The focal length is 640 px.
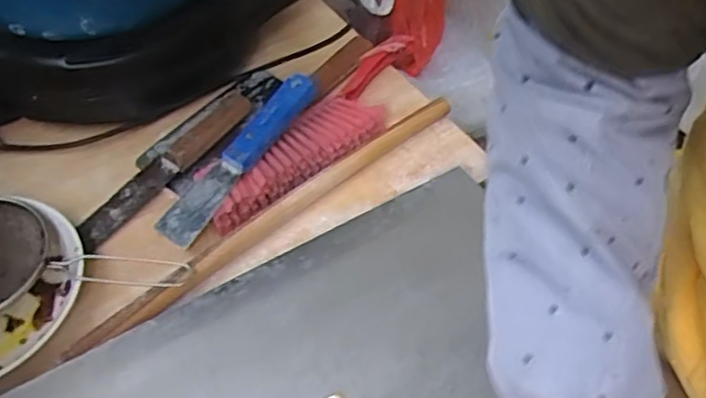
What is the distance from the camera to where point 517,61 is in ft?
1.161

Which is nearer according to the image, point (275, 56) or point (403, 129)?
point (403, 129)

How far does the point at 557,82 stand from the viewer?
0.349 metres

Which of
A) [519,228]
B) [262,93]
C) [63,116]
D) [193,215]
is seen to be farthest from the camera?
[262,93]

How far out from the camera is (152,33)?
645mm

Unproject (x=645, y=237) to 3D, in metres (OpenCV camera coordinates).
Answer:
(0.168, 0.022, 0.367)

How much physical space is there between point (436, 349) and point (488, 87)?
72.3 cm

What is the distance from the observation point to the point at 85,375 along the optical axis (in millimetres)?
489

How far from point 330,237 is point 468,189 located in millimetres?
141

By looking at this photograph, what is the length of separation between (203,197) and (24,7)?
22.9cm

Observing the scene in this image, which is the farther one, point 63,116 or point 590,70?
point 63,116

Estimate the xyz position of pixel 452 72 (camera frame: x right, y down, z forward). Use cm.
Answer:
(18.5, -23.4, 118.6)

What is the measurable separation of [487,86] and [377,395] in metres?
0.766

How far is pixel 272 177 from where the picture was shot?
2.037 ft

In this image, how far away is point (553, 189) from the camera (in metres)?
0.345

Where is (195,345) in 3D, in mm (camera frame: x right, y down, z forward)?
(-124, 115, 503)

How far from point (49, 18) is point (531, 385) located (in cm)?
51.3

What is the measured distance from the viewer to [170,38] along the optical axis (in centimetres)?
66.5

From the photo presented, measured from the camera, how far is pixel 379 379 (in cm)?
48.3

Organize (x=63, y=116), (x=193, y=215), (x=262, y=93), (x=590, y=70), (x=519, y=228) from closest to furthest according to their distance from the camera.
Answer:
(x=590, y=70) < (x=519, y=228) < (x=193, y=215) < (x=63, y=116) < (x=262, y=93)

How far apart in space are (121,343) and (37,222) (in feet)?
0.547

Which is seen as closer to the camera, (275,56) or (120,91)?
(120,91)

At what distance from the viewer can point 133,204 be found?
63.4 cm
